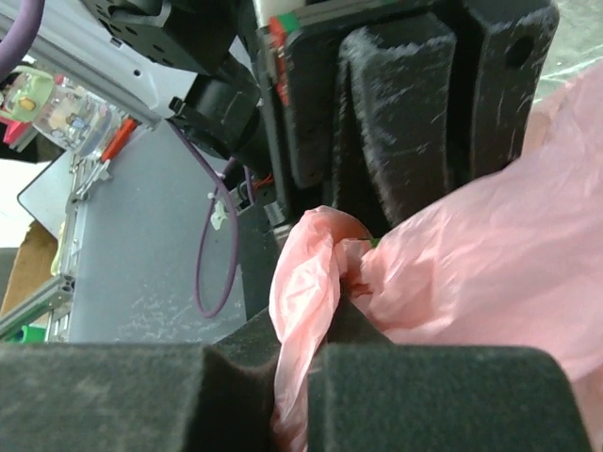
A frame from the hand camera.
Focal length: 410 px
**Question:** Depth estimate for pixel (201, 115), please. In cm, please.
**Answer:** 38.8 cm

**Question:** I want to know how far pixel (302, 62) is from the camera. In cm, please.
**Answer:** 8.6 cm

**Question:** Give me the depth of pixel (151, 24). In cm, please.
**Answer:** 19.3 cm

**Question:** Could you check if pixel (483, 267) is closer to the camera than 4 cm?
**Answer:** no

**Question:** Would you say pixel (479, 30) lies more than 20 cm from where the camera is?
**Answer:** no

